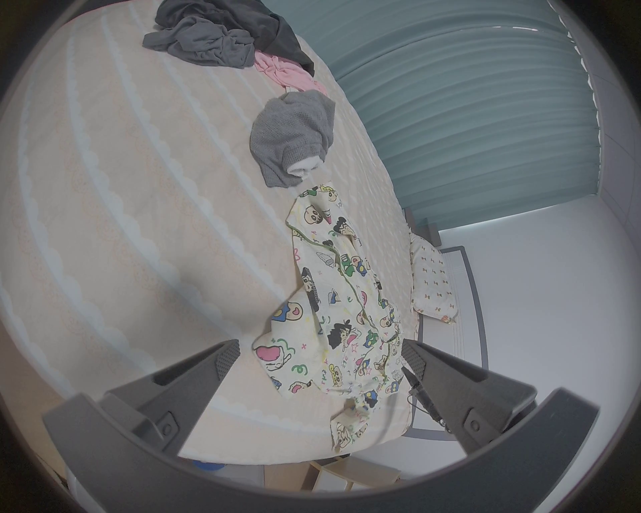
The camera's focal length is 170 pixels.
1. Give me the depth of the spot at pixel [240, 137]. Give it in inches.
8.5 in.
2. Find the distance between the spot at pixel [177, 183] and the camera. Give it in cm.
14.4 cm.
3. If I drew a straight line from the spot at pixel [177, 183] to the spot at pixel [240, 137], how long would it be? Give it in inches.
5.1 in.
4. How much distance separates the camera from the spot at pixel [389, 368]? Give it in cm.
44.4 cm.
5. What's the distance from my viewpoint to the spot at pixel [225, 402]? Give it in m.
0.134 m.
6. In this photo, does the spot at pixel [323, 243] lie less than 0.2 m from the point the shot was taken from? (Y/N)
N.
